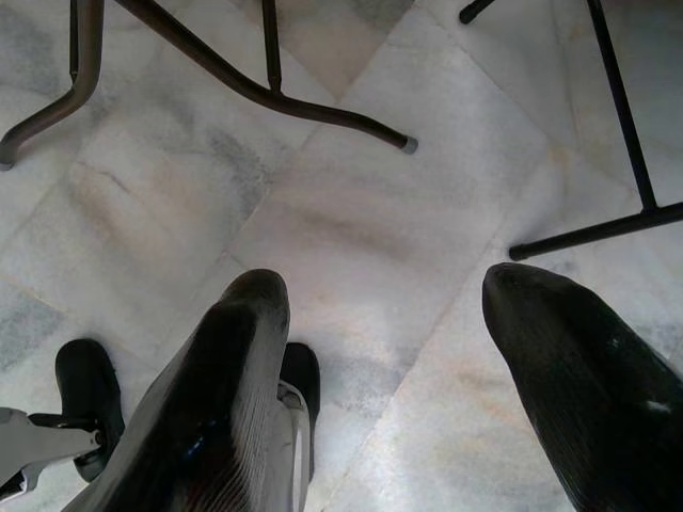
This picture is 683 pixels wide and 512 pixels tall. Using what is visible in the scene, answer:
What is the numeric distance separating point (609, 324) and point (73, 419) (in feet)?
2.09

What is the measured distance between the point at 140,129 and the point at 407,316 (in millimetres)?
512

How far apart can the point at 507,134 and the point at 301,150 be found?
0.34m

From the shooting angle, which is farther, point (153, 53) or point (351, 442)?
point (153, 53)

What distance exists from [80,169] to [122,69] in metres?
0.18

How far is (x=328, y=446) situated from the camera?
612 mm

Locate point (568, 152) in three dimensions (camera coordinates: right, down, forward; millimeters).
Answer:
(372, -169, 706)

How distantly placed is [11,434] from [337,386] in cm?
37.8

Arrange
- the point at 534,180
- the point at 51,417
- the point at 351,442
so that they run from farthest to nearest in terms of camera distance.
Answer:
the point at 534,180, the point at 351,442, the point at 51,417

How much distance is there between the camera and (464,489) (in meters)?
0.61

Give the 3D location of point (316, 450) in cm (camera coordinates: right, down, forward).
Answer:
(-3.8, 27.9, 60.9)

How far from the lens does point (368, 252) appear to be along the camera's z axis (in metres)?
0.66

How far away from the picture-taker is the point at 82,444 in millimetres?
520

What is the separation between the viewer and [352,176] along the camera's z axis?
0.68 metres

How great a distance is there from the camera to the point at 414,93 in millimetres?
711

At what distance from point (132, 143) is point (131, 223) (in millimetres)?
130

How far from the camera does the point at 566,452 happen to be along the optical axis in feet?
0.23

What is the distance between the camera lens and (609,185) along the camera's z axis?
698 millimetres

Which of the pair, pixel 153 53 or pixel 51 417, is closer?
pixel 51 417

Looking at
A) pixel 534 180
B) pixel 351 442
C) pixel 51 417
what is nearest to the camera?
pixel 51 417

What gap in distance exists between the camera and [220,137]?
26.83 inches

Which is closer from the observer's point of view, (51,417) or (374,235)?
(51,417)

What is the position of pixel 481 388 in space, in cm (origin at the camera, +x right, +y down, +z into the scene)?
(20.4, 19.9, 63.2)
